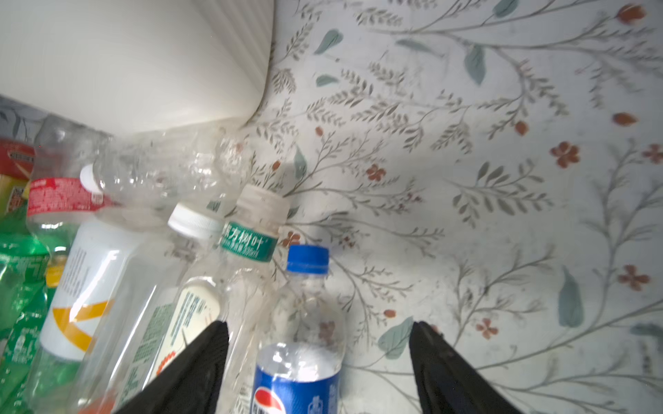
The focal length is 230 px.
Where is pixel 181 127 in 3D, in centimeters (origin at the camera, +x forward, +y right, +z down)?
(20.6, -12.3, -6.3)

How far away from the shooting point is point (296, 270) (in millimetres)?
159

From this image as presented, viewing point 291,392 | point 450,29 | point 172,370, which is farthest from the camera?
point 450,29

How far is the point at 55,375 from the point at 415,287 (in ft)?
0.92

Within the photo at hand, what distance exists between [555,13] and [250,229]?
27.5cm

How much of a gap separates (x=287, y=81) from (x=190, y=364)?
0.741 ft

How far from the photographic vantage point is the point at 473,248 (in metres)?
0.16

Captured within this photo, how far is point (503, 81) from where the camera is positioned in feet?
0.58

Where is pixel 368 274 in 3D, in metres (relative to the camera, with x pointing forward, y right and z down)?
(0.181, 0.038, 0.052)

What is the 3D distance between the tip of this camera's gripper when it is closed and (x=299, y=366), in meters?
0.06

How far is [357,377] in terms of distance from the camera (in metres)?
0.17

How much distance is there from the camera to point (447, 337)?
16.0 cm

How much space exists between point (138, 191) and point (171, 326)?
0.365 feet

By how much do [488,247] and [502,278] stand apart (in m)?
0.02

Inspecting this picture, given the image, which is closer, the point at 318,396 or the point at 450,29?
the point at 318,396

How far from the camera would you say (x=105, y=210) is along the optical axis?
19.6cm

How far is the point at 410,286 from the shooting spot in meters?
0.17

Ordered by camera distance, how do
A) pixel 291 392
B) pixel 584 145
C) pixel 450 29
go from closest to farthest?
pixel 291 392, pixel 584 145, pixel 450 29

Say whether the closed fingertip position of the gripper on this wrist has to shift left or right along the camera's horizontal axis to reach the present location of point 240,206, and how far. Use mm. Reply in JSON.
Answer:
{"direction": "left", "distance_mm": 59}

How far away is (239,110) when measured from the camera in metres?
0.21

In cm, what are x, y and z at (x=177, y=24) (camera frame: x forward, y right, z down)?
(13.4, -8.2, -9.7)

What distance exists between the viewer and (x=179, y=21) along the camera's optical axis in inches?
5.31

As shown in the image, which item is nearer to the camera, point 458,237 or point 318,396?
point 318,396

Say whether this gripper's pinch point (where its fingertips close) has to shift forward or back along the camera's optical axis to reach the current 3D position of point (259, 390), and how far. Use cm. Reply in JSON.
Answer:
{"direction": "forward", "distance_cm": 4.4}

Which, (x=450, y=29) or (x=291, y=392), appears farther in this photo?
(x=450, y=29)

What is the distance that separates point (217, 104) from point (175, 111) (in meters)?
0.03

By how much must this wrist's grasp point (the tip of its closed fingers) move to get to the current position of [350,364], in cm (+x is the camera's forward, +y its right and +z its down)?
(7.9, 2.4, 6.3)
